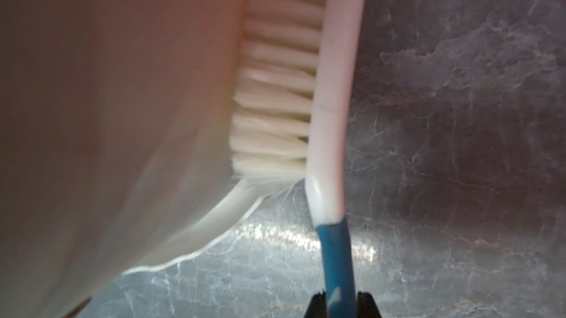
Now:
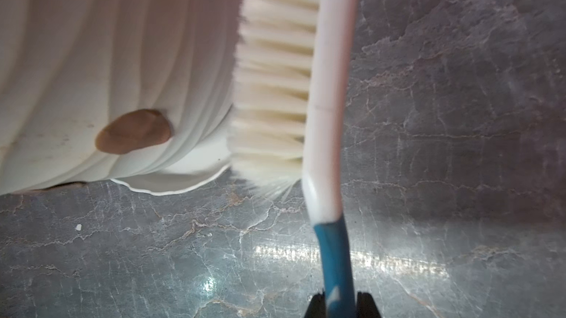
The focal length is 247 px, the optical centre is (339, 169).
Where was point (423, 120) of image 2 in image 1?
[434, 158]
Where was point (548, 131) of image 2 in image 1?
[553, 197]
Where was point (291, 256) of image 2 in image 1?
[248, 290]
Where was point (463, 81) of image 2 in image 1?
[486, 125]
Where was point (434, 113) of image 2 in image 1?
[448, 154]
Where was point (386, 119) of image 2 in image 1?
[394, 149]
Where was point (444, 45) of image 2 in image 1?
[474, 78]
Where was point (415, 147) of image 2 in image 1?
[419, 188]
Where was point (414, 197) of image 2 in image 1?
[408, 242]
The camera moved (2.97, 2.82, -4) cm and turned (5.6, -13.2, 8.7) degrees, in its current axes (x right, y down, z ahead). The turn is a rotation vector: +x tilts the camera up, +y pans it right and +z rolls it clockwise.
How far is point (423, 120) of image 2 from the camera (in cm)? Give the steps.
In image 1: (434, 158)
Lens distortion: small
With the camera's turn undone = (434, 158) rotated by (-5.6, 13.2, -8.7) degrees = (505, 162)
Disparity in x = 505 - 423 = 82 px
Pixels from centre = 505 - 339 = 166 px
Depth = (focal length · move right - pixels from centre · move ahead) / disparity = (247 · 2.97 - 166 · (-4)) / 82 = (733.59 - (-664)) / 82 = 1397.59 / 82 = 17.0 cm
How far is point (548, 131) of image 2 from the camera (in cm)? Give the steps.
In image 1: (553, 197)
Lens distortion: small
With the camera's turn undone = (553, 197) rotated by (-5.6, 13.2, -8.7) degrees = (689, 185)
Disparity in x = 689 - 548 = 141 px
Pixels from centre = 689 - 339 = 350 px
Depth = (focal length · move right - pixels from centre · move ahead) / disparity = (247 · 2.97 - 350 · (-4)) / 141 = (733.59 - (-1400)) / 141 = 2133.59 / 141 = 15.1 cm
